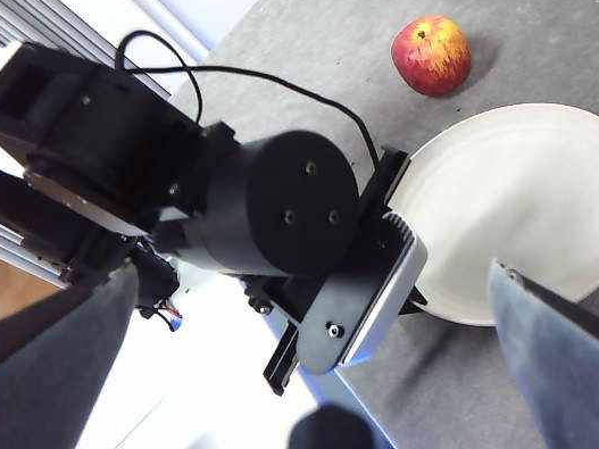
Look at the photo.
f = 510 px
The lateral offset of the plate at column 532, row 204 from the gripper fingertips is 16.2 cm right.
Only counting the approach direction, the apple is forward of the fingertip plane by 37.1 cm.
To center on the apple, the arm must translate right.
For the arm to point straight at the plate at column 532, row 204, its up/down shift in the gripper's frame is 9.3 cm down.
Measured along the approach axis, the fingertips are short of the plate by 24.8 cm.
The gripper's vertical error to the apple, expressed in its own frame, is 0.3 cm up.
